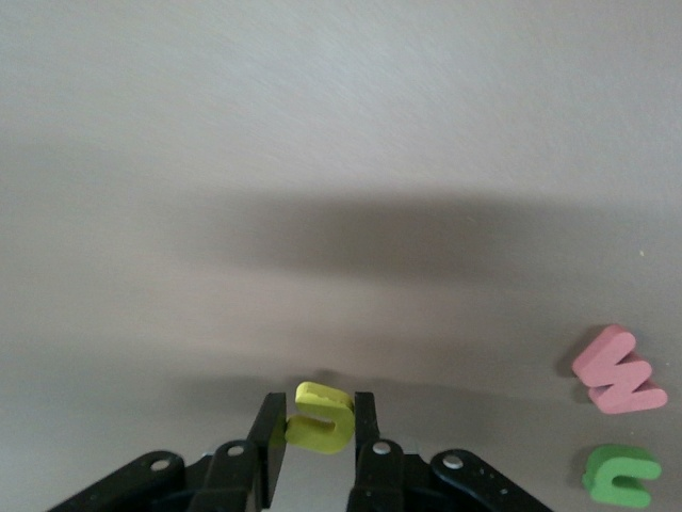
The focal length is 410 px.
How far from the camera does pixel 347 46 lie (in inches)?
5.53

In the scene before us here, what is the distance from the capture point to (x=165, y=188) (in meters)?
0.16

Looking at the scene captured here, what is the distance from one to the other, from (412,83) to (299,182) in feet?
0.17

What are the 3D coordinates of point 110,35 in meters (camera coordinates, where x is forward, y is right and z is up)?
(0.146, -0.083, 0.080)

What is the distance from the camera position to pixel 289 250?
16.0cm

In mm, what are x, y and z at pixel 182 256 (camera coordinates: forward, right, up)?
(164, -64, 2)

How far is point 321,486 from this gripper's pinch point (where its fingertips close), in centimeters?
4.7

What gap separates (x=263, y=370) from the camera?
0.573 ft

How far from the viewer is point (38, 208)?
0.16 m

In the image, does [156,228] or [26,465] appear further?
[26,465]

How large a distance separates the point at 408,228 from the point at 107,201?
0.12 metres

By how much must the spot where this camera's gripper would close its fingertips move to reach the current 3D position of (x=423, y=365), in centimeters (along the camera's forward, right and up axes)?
(0.4, 4.3, 2.0)

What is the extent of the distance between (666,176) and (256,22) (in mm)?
152

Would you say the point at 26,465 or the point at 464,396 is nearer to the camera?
the point at 464,396

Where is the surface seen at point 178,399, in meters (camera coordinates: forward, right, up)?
(0.182, -0.073, -0.061)

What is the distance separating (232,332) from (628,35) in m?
0.18

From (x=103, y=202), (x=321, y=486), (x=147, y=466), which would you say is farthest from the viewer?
(x=321, y=486)

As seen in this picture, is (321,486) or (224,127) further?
(321,486)

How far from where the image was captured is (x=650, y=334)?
0.517 feet

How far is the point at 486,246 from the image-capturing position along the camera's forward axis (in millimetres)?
154

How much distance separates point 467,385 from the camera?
169mm

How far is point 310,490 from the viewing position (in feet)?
0.62

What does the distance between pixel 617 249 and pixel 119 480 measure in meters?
0.17

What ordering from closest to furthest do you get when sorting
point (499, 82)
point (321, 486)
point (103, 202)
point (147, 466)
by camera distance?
point (147, 466)
point (499, 82)
point (103, 202)
point (321, 486)

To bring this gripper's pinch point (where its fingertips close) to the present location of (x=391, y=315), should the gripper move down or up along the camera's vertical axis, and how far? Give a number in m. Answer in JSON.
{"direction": "up", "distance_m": 0.041}

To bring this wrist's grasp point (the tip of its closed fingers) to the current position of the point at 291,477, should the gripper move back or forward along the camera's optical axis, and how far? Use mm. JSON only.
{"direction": "forward", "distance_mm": 23}

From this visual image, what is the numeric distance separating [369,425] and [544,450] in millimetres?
90
